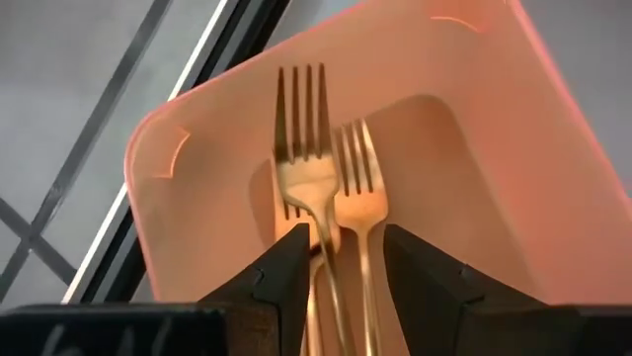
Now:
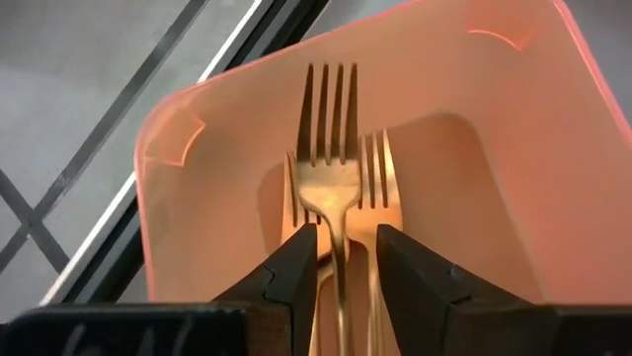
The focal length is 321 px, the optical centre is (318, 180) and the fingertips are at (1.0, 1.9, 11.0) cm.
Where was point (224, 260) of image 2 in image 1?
[224, 256]
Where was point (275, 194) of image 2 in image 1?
[265, 188]
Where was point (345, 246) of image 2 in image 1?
[334, 234]
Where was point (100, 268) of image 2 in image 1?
[106, 277]
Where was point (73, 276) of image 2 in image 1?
[82, 286]
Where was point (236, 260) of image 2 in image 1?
[235, 255]
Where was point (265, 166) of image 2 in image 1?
[250, 165]
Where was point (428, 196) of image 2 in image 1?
[410, 177]
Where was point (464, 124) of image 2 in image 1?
[439, 104]
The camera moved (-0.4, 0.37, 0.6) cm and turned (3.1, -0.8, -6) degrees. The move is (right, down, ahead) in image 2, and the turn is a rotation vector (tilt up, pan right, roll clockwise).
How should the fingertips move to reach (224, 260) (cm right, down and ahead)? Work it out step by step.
Same point in image 1: (224, 256)
Lens distortion: small
With the camera's turn undone = (224, 256) rotated by (-3.1, 0.8, 6) degrees = (219, 264)
Disparity in x = 219 - 224 = -5 px, too small to triangulate
Depth by eye ~ 15.4 cm
Right of the camera = (x - centre x) * depth / focal length = (224 - 318) * 15.4 / 321 = -4.5 cm
Down from the camera = (y - centre y) * depth / focal length = (260 - 180) * 15.4 / 321 = 3.8 cm
From the fingertips = (right, down, depth) - fingertips = (-4.5, 3.8, 15.4) - (1.0, 1.9, 11.0) = (-5.5, 1.9, 4.4) cm
Between the fingers? no
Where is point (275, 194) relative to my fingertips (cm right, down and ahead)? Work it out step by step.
Same point in image 1: (265, 188)
Lens distortion: small
With the camera's turn undone = (265, 188) rotated by (-3.1, 0.8, 6) degrees = (268, 200)
Disparity in x = 268 - 275 = -7 px, too small to triangulate
Depth by eye ~ 15.5 cm
Right of the camera = (x - centre x) * depth / focal length = (275 - 318) * 15.5 / 321 = -2.1 cm
Down from the camera = (y - centre y) * depth / focal length = (194 - 180) * 15.5 / 321 = 0.7 cm
From the fingertips = (right, down, depth) - fingertips = (-2.1, 0.7, 15.5) - (1.0, 1.9, 11.0) = (-3.1, -1.2, 4.5) cm
Between the fingers? no
